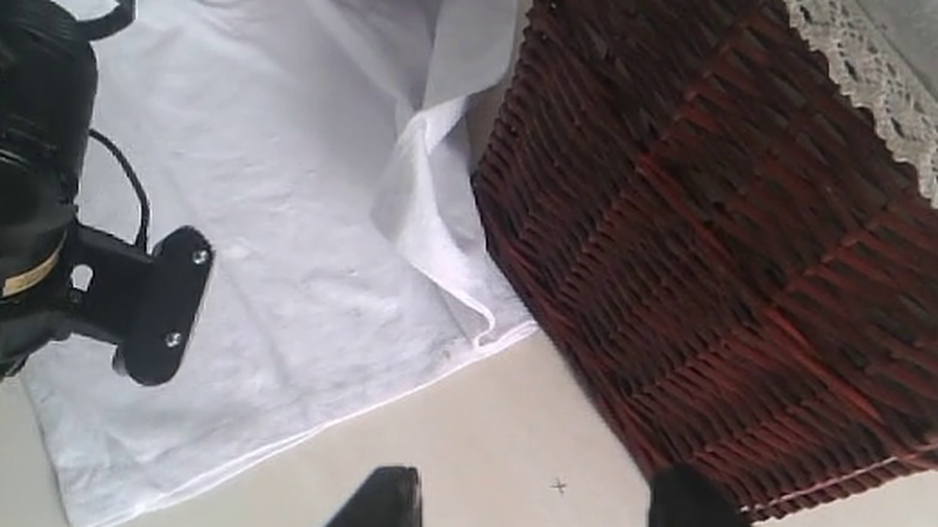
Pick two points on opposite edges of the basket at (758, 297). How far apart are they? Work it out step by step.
True size ≈ 27.7 cm
Edges: (529, 16), (913, 472)
Size in pixels = √((913 − 529)² + (472 − 16)²) = 596 px
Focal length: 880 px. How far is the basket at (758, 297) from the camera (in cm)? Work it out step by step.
Depth = focal length × true size ÷ size in pixels = 880 × 27.7 ÷ 596 = 40.9 cm
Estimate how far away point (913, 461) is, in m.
0.37
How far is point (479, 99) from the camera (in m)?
0.60
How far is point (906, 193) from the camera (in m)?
0.30
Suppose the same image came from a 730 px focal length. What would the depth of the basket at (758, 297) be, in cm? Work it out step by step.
Depth = focal length × true size ÷ size in pixels = 730 × 27.7 ÷ 596 = 33.9 cm
